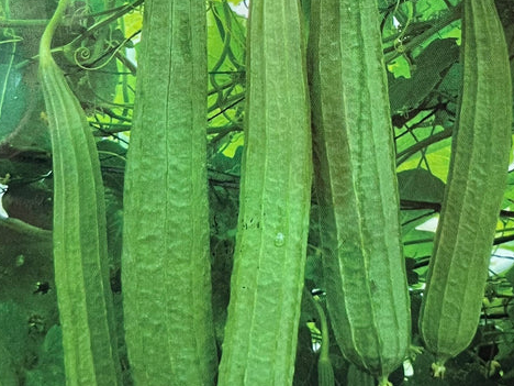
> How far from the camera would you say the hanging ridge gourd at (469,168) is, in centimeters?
88.6 cm
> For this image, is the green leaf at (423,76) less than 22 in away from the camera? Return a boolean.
false
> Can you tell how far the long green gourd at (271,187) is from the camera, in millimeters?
828 mm
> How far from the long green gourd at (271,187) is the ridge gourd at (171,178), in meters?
0.071 m
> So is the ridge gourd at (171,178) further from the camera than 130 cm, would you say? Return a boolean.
false
